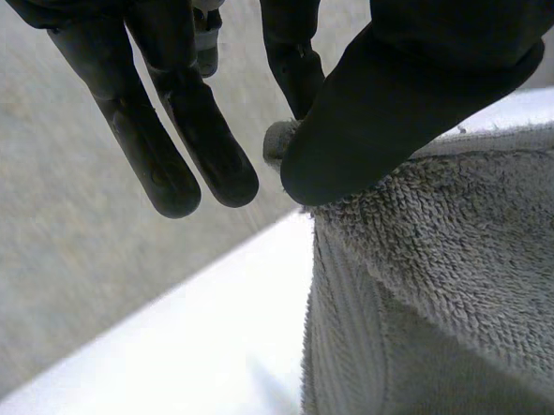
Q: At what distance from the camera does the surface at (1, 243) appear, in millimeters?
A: I'd say 584 mm.
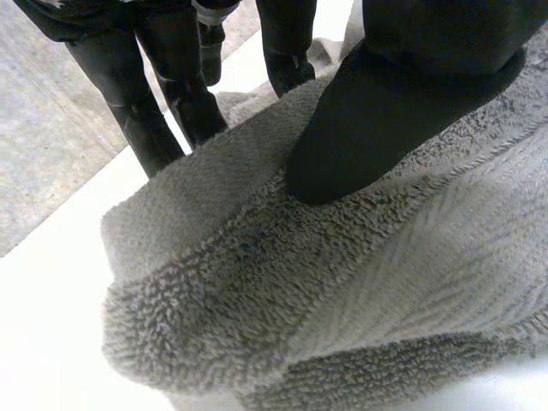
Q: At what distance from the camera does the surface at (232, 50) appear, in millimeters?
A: I'd say 774 mm.
